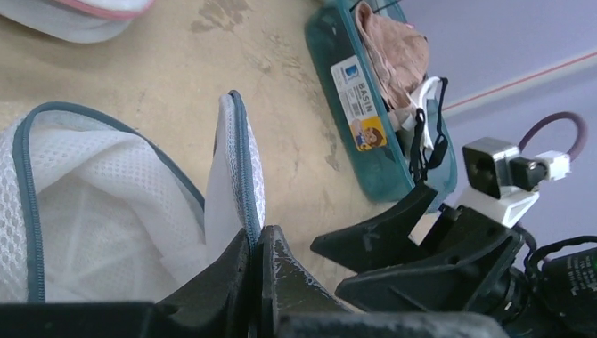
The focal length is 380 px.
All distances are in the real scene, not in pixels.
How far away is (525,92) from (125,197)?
759mm

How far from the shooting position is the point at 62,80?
0.269 meters

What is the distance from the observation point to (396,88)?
0.553 metres

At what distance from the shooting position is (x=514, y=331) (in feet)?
1.027

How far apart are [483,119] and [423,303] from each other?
615 millimetres

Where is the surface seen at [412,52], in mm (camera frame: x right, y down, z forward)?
(183, -187, 621)

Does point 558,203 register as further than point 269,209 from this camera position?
Yes

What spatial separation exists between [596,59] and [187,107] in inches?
23.29

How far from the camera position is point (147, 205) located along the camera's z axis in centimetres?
22.3

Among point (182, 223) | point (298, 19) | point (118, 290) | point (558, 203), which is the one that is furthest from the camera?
point (558, 203)

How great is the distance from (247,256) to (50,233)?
0.185m

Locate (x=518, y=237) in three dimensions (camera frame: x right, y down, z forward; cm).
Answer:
(14.6, 4.6, 25.9)

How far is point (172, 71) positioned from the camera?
13.80 inches

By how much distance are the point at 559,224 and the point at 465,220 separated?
20.06 inches

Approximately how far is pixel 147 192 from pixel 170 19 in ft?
0.727

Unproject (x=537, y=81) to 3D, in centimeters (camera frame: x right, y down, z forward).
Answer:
(38.4, -14.1, 62.8)

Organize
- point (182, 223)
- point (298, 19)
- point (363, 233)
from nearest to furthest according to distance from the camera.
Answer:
point (182, 223), point (363, 233), point (298, 19)

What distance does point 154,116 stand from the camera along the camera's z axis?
0.323 meters

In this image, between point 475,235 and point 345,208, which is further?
point 345,208

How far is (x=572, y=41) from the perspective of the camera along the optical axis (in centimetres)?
69.9

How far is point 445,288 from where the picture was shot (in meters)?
0.269

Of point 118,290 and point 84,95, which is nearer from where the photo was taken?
point 118,290

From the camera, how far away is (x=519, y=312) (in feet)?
1.009
